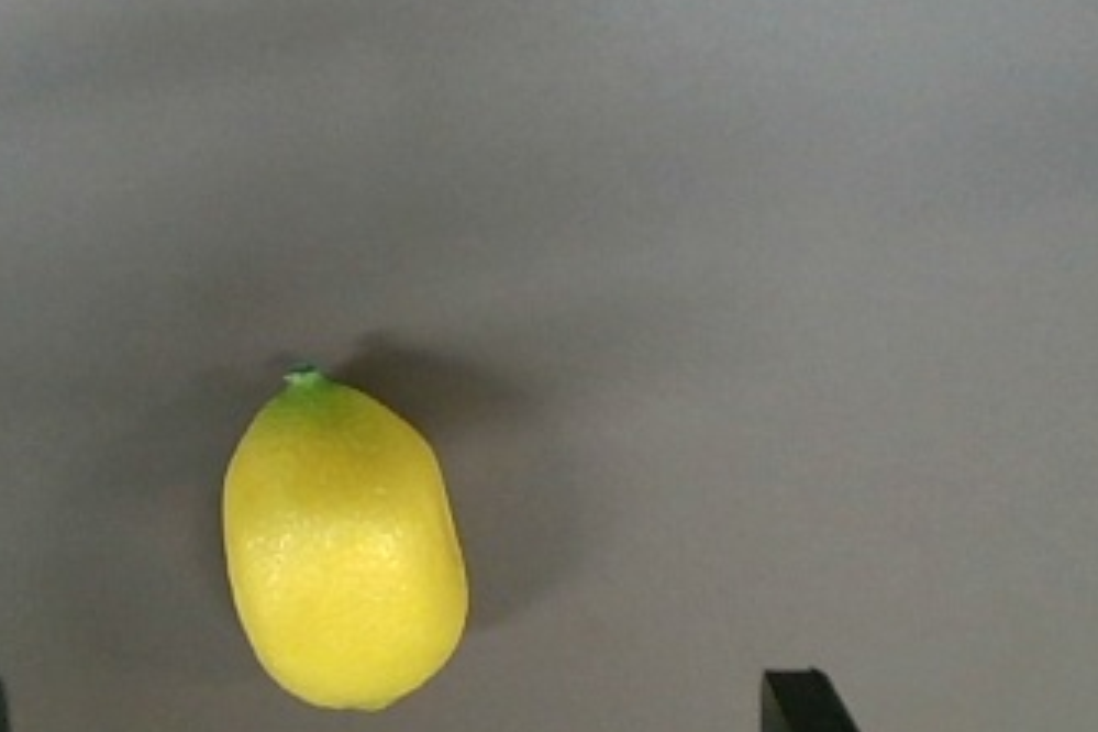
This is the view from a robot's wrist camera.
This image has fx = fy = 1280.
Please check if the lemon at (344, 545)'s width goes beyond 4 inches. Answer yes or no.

No

